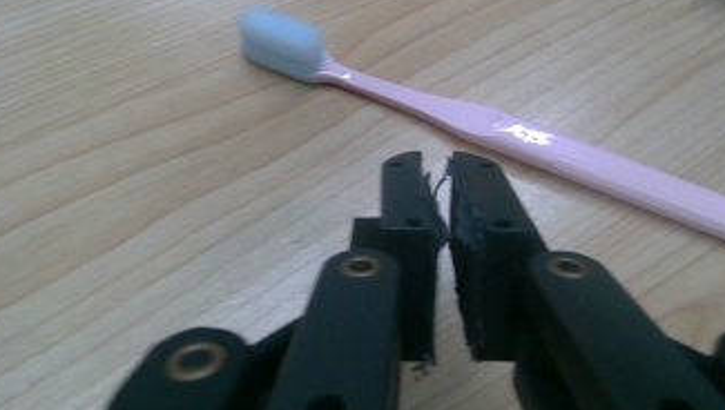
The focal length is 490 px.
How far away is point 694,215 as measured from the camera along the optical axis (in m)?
0.14

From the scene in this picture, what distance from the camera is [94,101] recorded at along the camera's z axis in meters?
0.15

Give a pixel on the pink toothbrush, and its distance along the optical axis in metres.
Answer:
(558, 150), 0.144 metres

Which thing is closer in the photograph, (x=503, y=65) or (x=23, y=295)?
(x=23, y=295)

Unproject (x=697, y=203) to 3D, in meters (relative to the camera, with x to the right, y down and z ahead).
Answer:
(0.101, 0.000, 0.137)

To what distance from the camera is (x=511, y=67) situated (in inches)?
6.33

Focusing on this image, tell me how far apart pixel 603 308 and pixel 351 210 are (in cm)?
8.4

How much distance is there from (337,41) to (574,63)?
8.2 cm

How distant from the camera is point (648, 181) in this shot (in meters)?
0.14

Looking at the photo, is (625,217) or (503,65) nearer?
(625,217)

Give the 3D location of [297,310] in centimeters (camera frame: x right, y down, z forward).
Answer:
(-1.6, 2.7, 12.5)

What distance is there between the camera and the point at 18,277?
129mm

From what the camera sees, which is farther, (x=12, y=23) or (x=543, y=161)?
(x=12, y=23)

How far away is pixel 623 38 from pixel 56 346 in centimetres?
19.8

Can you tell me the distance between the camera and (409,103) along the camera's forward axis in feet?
0.49

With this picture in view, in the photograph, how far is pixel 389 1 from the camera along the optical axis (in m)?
0.17

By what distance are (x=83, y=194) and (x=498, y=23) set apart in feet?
0.47

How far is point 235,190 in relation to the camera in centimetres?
14.0
